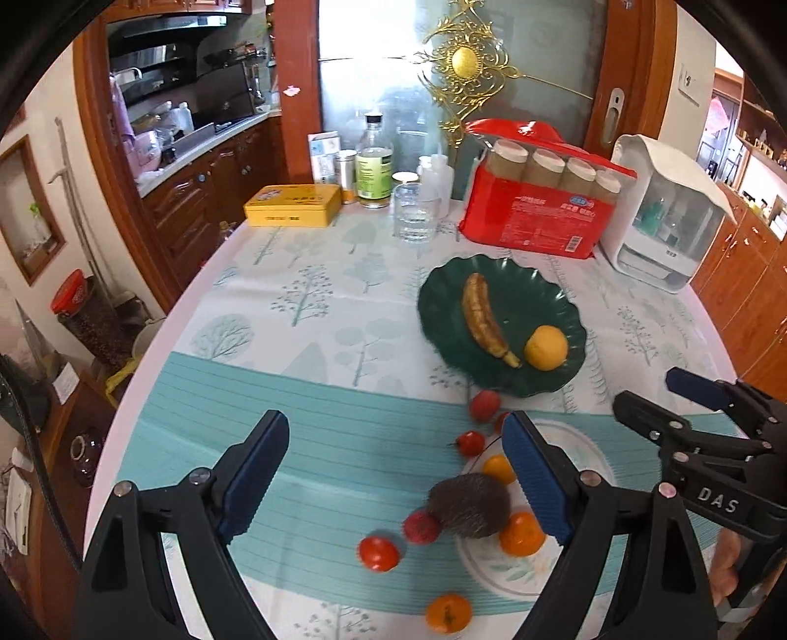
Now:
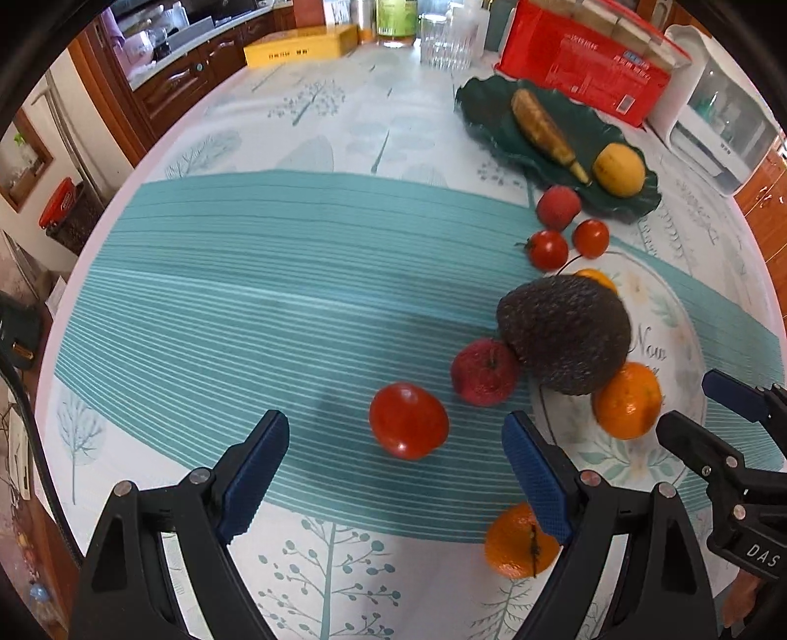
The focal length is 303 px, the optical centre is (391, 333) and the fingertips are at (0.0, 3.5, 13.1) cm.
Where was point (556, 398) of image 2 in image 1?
[471, 539]
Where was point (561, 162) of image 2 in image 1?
[496, 356]
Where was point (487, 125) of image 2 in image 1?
[438, 333]
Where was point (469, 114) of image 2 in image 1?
[427, 316]
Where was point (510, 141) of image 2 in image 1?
[458, 338]
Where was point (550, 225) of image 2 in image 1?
[478, 419]
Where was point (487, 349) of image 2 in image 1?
[423, 516]
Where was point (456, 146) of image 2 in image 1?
[415, 352]
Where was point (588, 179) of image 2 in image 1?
[519, 363]
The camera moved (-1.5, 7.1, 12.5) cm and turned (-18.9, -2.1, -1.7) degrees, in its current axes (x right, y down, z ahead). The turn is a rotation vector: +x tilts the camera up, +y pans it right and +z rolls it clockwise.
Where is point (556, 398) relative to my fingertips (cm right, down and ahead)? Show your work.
In image 1: (471, 539)
Lens distortion: noticeable, but triangulation still works here
Corrected for the turn = (471, 539) rotated by (18.9, 2.1, 1.7) degrees = (467, 419)
Disparity in x = 467 - 556 = -89 px
Pixels from centre = 467 - 391 = 76 px
Depth = (focal length * move right - pixels from centre * move ahead) / disparity = (303 * (-1.5) - 76 * 12.5) / (-89) = (-454.5 - 950) / (-89) = -1404.5 / (-89) = 15.8 cm
Right of the camera ≈ 9.8 cm
Down from the camera ≈ 3.8 cm
Offset = (right, down, depth) - fingertips = (9.8, 3.8, 15.8) - (0.0, 3.5, 13.1) = (9.8, 0.3, 2.7) cm
If I closed now, would that point be between the fingertips? no
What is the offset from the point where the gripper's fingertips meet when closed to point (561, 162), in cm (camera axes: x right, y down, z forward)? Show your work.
In image 1: (496, 356)
Lens distortion: too large to triangulate
Depth by eye ≈ 20.8 cm
Right of the camera ≈ 15.2 cm
Down from the camera ≈ -15.3 cm
Offset = (right, down, depth) - fingertips = (15.2, -15.3, 20.8) - (0.0, 3.5, 13.1) = (15.2, -18.8, 7.7) cm
If I closed now, would that point be between the fingertips? no
